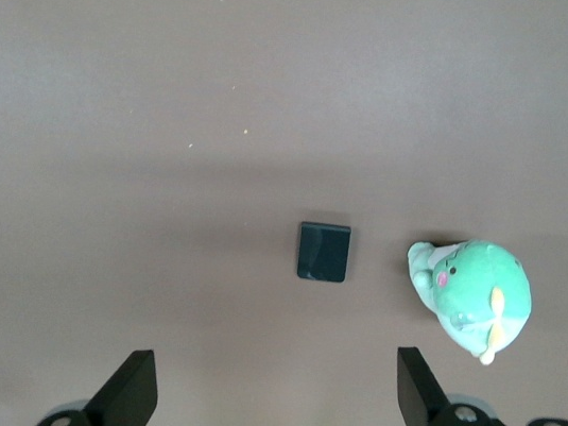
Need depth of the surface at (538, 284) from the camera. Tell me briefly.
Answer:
Its depth is about 57.3 cm.
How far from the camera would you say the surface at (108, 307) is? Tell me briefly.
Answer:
67.7 cm or so.
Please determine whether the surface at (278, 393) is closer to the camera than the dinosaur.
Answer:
No.
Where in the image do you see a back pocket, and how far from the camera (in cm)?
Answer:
I'd need a view that shows the back pocket, and this one doesn't.
